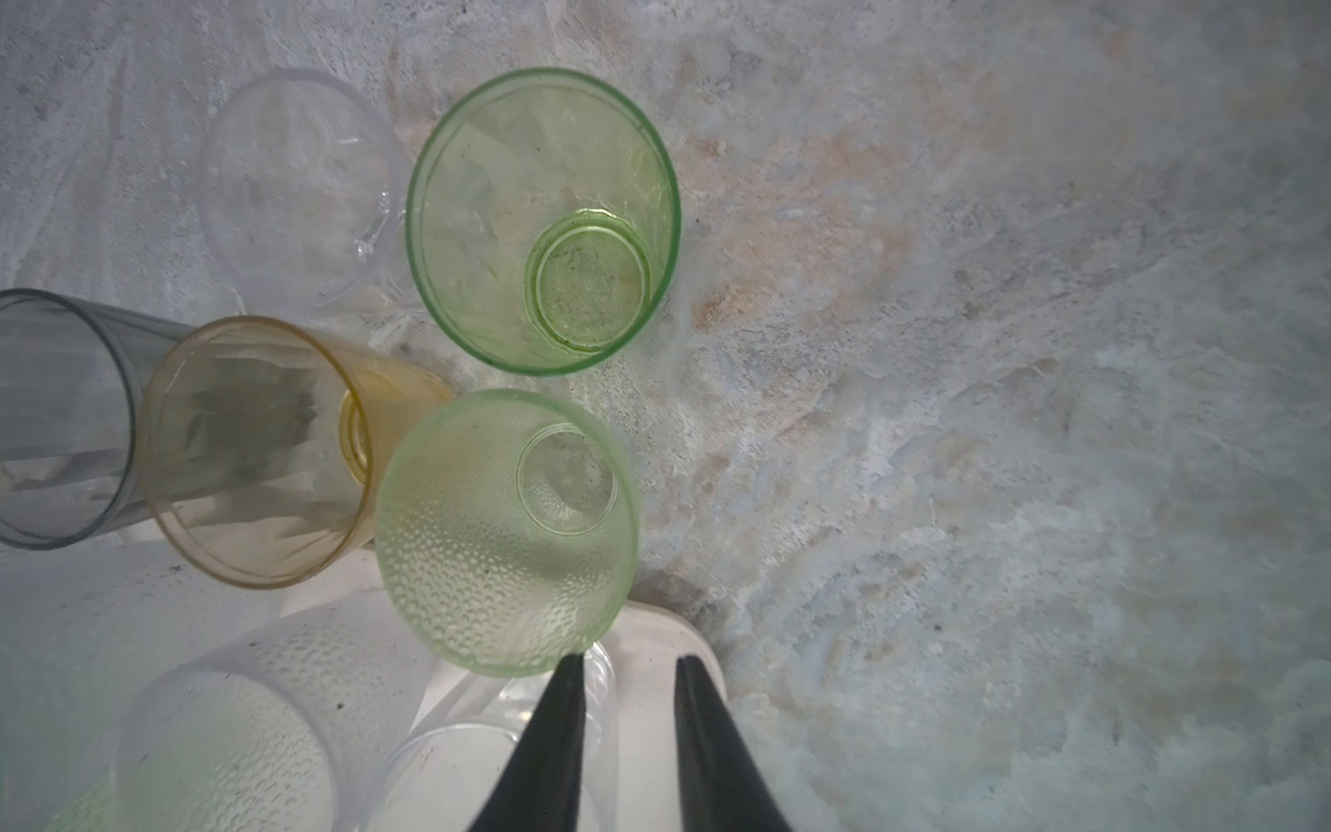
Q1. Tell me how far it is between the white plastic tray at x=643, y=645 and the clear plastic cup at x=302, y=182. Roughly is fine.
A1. approx 10 inches

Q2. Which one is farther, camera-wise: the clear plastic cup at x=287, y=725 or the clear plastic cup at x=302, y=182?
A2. The clear plastic cup at x=302, y=182 is deeper.

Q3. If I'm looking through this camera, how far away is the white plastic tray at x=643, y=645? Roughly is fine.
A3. The white plastic tray at x=643, y=645 sits about 8 inches away.

